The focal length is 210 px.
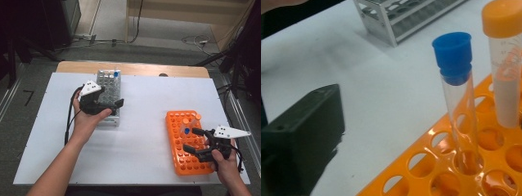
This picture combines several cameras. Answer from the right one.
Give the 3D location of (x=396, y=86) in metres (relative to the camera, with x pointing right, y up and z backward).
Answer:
(0.007, 0.015, -0.279)

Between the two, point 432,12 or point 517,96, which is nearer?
point 517,96

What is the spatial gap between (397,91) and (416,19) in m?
0.149

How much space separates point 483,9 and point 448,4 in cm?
30.6

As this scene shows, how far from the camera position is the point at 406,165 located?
144 millimetres

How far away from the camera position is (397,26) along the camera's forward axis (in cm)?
33.8

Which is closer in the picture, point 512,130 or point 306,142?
point 306,142

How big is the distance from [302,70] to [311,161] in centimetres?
33.9

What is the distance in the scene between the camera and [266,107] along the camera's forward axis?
33.8 centimetres

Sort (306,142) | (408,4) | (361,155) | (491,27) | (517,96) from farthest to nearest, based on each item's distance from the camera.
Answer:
1. (408,4)
2. (361,155)
3. (517,96)
4. (491,27)
5. (306,142)

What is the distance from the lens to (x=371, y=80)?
305mm

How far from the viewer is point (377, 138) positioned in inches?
9.05

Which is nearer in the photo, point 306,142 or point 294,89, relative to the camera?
point 306,142

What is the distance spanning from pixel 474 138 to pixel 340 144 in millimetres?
164

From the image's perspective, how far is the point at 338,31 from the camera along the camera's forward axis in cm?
45.5

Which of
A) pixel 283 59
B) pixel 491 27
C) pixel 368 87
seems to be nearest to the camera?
pixel 491 27

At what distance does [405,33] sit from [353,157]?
21.5cm

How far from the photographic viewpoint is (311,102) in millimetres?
81

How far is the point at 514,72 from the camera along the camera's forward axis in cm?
10.6

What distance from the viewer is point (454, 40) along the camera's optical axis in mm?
86

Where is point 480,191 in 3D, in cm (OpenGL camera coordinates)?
(5.1, -5.4, -11.6)

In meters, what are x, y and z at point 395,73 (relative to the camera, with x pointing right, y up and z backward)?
(0.006, 0.034, -0.298)

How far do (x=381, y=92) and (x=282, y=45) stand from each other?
319 millimetres
